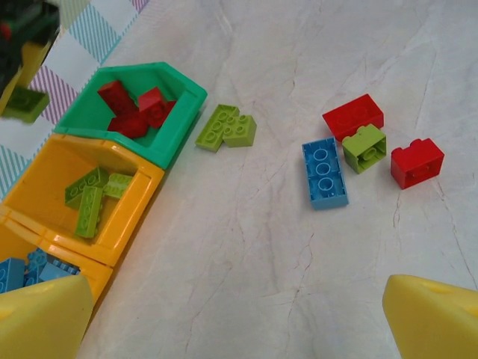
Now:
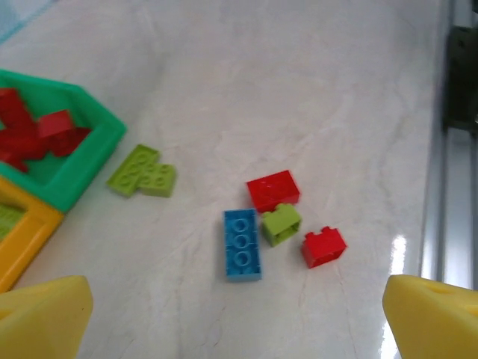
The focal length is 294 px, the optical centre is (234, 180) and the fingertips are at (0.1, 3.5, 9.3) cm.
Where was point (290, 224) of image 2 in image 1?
[373, 143]
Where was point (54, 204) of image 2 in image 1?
[156, 163]
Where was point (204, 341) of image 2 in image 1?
[296, 264]
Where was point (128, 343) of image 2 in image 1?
[228, 270]
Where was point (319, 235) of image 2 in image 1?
[407, 149]
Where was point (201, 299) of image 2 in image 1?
[290, 229]
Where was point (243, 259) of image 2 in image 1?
[327, 184]
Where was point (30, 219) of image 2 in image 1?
[140, 174]
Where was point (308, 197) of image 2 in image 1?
[394, 119]
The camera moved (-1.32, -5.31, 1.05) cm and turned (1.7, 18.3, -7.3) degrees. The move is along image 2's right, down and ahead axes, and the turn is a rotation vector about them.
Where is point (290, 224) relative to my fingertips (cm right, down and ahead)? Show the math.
Same point in image 1: (373, 143)
Lens distortion: small
With the camera's turn undone = (373, 143) rotated by (-1.7, -18.3, 7.3) degrees = (273, 165)
Parallax in y = 165 - 224 = -59 px
Pixels from centre = 165 - 180 = -15 px
Depth = (focal length × move down - pixels from centre × move ahead) / parallax = (294 × (-5.31) - (-15) × 1.05) / (-59) = (-1561.14 - (-15.75)) / (-59) = -1545.39 / (-59) = 26.2 cm
Right of the camera = (x - centre x) × depth / focal length = (290 - 234) × 26.2 / 294 = 5.0 cm
Down from the camera = (y - centre y) × depth / focal length = (224 - 180) × 26.2 / 294 = 3.9 cm
Offset = (right, down, depth) - fingertips = (5.0, 3.9, 26.2) - (0.1, 3.5, 9.3) = (4.9, 0.4, 16.9) cm
If I closed now, would that point be between the fingertips? no
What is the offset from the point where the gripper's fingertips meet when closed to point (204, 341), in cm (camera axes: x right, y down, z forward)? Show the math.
Same point in image 1: (296, 264)
Lens distortion: small
With the camera's turn undone = (296, 264) rotated by (-1.7, -18.3, 7.3) degrees = (190, 274)
Parallax in y = 274 - 341 = -67 px
Pixels from centre = 274 - 180 = 94 px
Depth = (focal length × move down - pixels from centre × move ahead) / parallax = (294 × (-5.31) - 94 × 1.05) / (-67) = (-1561.14 - 98.7) / (-67) = -1659.84 / (-67) = 24.8 cm
Right of the camera = (x - centre x) × depth / focal length = (204 - 234) × 24.8 / 294 = -2.5 cm
Down from the camera = (y - centre y) × depth / focal length = (341 - 180) × 24.8 / 294 = 13.6 cm
Offset = (right, down, depth) - fingertips = (-2.5, 13.6, 24.8) - (0.1, 3.5, 9.3) = (-2.6, 10.1, 15.5) cm
If I closed now, would that point be between the fingertips? no
